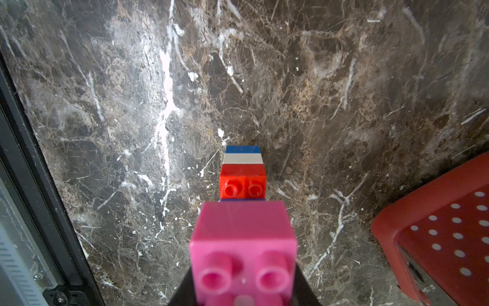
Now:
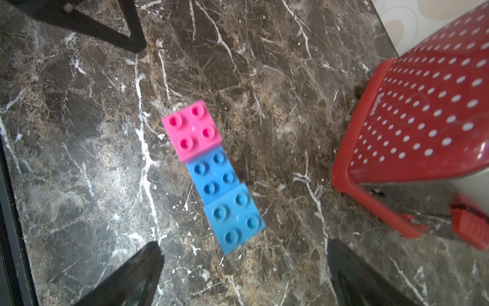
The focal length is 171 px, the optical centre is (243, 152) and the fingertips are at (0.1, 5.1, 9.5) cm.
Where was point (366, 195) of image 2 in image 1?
[397, 255]
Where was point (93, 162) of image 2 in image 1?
[102, 78]
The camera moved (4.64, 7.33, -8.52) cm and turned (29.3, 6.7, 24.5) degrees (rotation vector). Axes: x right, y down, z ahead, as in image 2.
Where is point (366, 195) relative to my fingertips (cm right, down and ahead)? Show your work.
Same point in image 1: (397, 255)
Lens distortion: small
With the camera's turn undone = (397, 255) rotated by (-29.3, -6.7, -24.5) degrees = (474, 291)
Disparity in x = 474 − 366 = 108 px
Pixels from centre = 474 − 243 = 231 px
Depth = (focal length × move right − pixels from centre × move ahead) / disparity = (171 × 4.64 − 231 × (-8.52)) / 108 = (793.44 − (-1968.12)) / 108 = 2761.56 / 108 = 25.6 cm
Right of the camera ≈ 18.3 cm
Down from the camera ≈ 6.1 cm
Offset = (right, down, depth) − fingertips = (18.3, 6.1, 25.6) − (0.1, 5.1, 9.5) = (18.2, 1.0, 16.1) cm
Between the fingers? no
